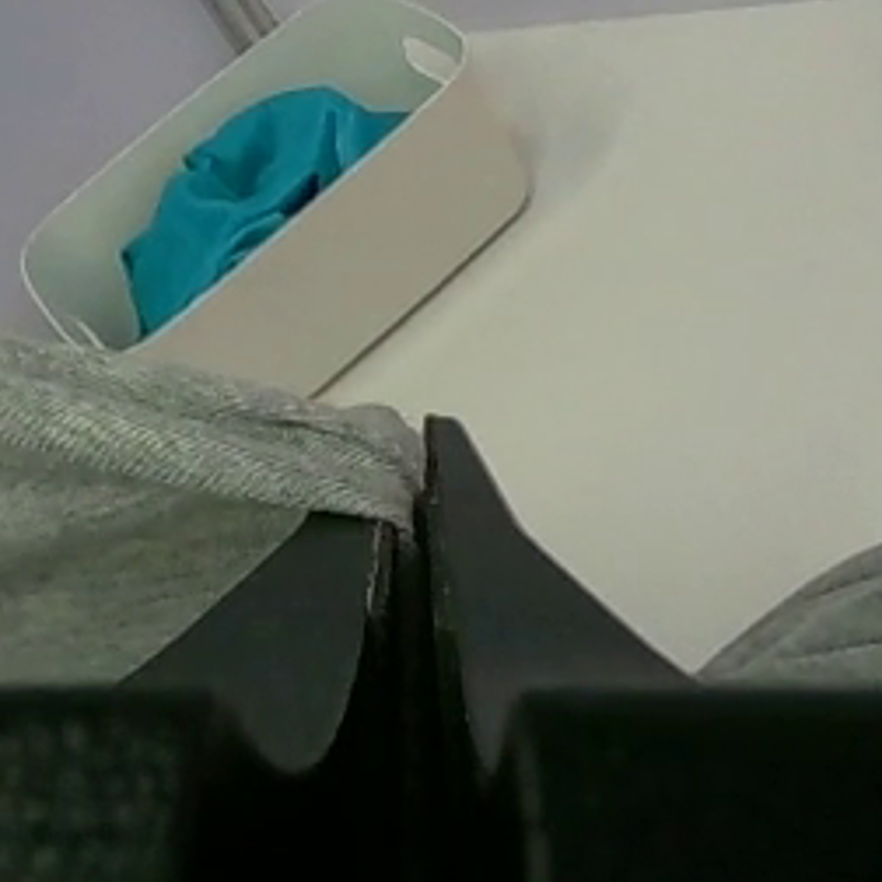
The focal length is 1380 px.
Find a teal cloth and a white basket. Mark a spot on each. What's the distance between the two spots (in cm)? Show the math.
Teal cloth: pixel (267, 162), depth: about 89.5 cm
White basket: pixel (439, 187), depth: about 80.9 cm
Offset in the image plane: about 11.3 cm
Depth offset = 89.5 - 80.9 = 8.6 cm
Total distance = sqrt(offset in the image plane^2 + depth offset^2) = sqrt(11.3^2 + 8.6^2) = 14.2 cm
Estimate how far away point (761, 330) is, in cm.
70.7
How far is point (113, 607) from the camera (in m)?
0.163
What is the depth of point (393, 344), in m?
0.836
